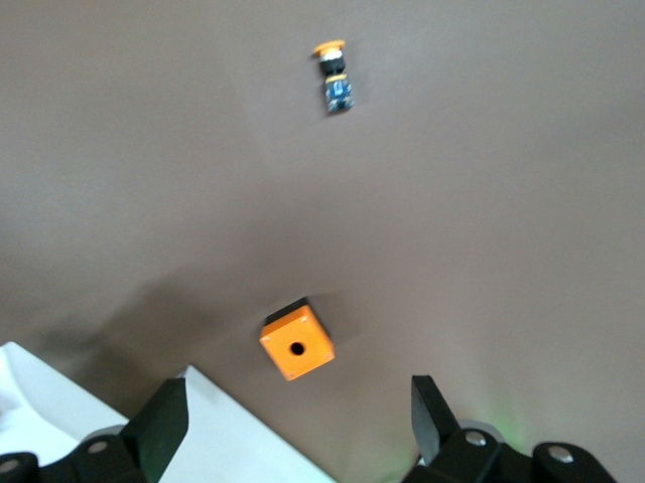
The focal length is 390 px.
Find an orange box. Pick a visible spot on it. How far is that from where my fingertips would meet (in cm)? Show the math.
Where the fingertips would meet: pixel (299, 384), depth ≈ 16.4 cm
Orange box: pixel (294, 337), depth ≈ 52.2 cm
Forward = object depth − fingertip depth = 52.2 − 16.4 = 35.8 cm
Right of the fingertips ≈ -3.0 cm
Down from the fingertips ≈ 6.7 cm
Total distance = √(forward² + right² + down²) = √(35.8² + (-3.0)² + 6.7²) = 36.5 cm
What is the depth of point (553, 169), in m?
0.532
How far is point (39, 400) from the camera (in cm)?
39.2
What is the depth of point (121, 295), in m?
0.560
